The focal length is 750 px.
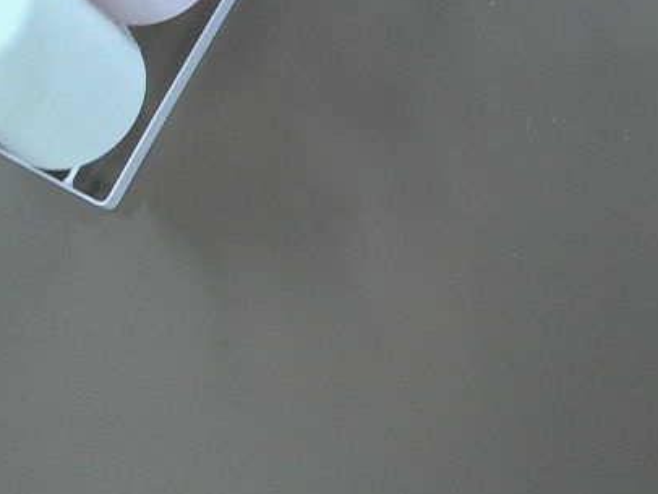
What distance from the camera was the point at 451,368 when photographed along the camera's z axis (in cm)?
41.6

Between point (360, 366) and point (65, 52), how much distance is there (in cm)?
22.1

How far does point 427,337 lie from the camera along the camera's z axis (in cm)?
42.0

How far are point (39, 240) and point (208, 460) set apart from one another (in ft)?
0.520

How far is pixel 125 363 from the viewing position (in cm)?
42.6

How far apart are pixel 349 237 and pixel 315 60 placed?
10.9 cm

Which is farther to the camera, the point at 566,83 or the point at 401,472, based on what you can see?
the point at 566,83

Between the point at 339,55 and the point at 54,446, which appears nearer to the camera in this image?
the point at 54,446

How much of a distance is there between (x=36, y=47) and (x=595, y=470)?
0.342 meters

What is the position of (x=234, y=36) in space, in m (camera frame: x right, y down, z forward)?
(-0.056, -0.126, 0.454)

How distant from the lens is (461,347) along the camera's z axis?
0.418 m

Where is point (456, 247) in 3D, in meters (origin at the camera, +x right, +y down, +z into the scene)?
(0.073, 0.000, 0.427)

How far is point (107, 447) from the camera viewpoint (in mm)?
419

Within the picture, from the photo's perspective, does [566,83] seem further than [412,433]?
Yes

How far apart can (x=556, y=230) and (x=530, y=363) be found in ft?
0.253

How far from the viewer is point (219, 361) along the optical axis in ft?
1.390

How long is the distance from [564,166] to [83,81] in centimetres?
26.4

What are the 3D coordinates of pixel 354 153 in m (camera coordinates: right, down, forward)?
(0.015, -0.055, 0.439)

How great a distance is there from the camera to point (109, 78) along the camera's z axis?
336 mm

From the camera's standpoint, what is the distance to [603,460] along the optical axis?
0.404 metres

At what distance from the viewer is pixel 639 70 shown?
43.8 cm
